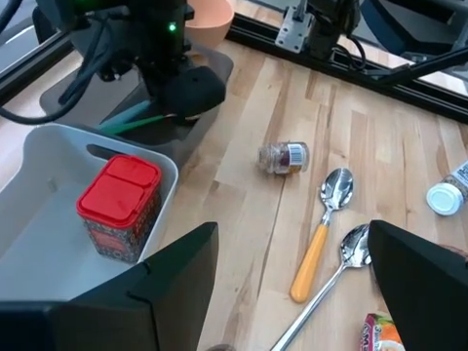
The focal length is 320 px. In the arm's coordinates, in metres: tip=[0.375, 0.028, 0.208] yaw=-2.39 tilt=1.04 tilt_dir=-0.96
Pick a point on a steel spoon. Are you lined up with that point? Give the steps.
Steel spoon: at (345, 253)
Where the gripper would land if lowered straight down: below the picture
Error right in the picture ≈ 0.134 m
Error up in the picture ≈ 0.106 m
Picture right, in the arm's axes = (cos(yaw), sin(yaw)) = (cos(-2.39), sin(-2.39)) = (-0.731, -0.683)
Picture up, in the arm's axes = (-sin(yaw), cos(yaw)) = (0.683, -0.731)
Move = error right · picture right + error up · picture up = 0.134 · (-0.731, -0.683) + 0.106 · (0.683, -0.731) = (-0.026, -0.169) m
Goal = tip + move = (0.375, 0.028) + (-0.026, -0.169) = (0.349, -0.141) m
Distance to move = √((-0.026)² + (-0.169)²) = 0.171 m
Lined up (within 0.02 m)? 0.171 ≥ 0.02, so no
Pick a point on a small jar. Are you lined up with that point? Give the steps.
Small jar: at (282, 155)
Where the gripper would land if lowered straight down: below the picture
Error right in the picture ≈ 0.056 m
Error up in the picture ≈ 0.220 m
Picture right, in the arm's axes = (cos(yaw), sin(yaw)) = (cos(-2.39), sin(-2.39)) = (-0.731, -0.683)
Picture up, in the arm's axes = (-sin(yaw), cos(yaw)) = (0.683, -0.731)
Move = error right · picture right + error up · picture up = 0.056 · (-0.731, -0.683) + 0.220 · (0.683, -0.731) = (0.109, -0.199) m
Goal = tip + move = (0.375, 0.028) + (0.109, -0.199) = (0.484, -0.171) m
Distance to move = √(0.109² + (-0.199)²) = 0.227 m
Lined up (within 0.02 m)? 0.227 ≥ 0.02, so no
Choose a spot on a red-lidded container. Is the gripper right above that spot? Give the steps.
Red-lidded container: at (119, 204)
Where the gripper would land if lowered straight down: below the picture
Error right in the picture ≈ -0.098 m
Error up in the picture ≈ 0.087 m
Picture right, in the arm's axes = (cos(yaw), sin(yaw)) = (cos(-2.39), sin(-2.39)) = (-0.731, -0.683)
Picture up, in the arm's axes = (-sin(yaw), cos(yaw)) = (0.683, -0.731)
Move = error right · picture right + error up · picture up = -0.098 · (-0.731, -0.683) + 0.087 · (0.683, -0.731) = (0.131, 0.003) m
Goal = tip + move = (0.375, 0.028) + (0.131, 0.003) = (0.506, 0.031) m
Distance to move = √(0.131² + 0.003²) = 0.131 m
Lined up (within 0.02 m)? 0.131 ≥ 0.02, so no
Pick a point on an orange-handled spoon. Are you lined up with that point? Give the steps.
Orange-handled spoon: at (317, 248)
Where the gripper would land if lowered straight down: below the picture
Error right in the picture ≈ 0.101 m
Error up in the picture ≈ 0.111 m
Picture right, in the arm's axes = (cos(yaw), sin(yaw)) = (cos(-2.39), sin(-2.39)) = (-0.731, -0.683)
Picture up, in the arm's axes = (-sin(yaw), cos(yaw)) = (0.683, -0.731)
Move = error right · picture right + error up · picture up = 0.101 · (-0.731, -0.683) + 0.111 · (0.683, -0.731) = (0.002, -0.150) m
Goal = tip + move = (0.375, 0.028) + (0.002, -0.150) = (0.377, -0.122) m
Distance to move = √(0.002² + (-0.150)²) = 0.150 m
Lined up (within 0.02 m)? 0.150 ≥ 0.02, so no
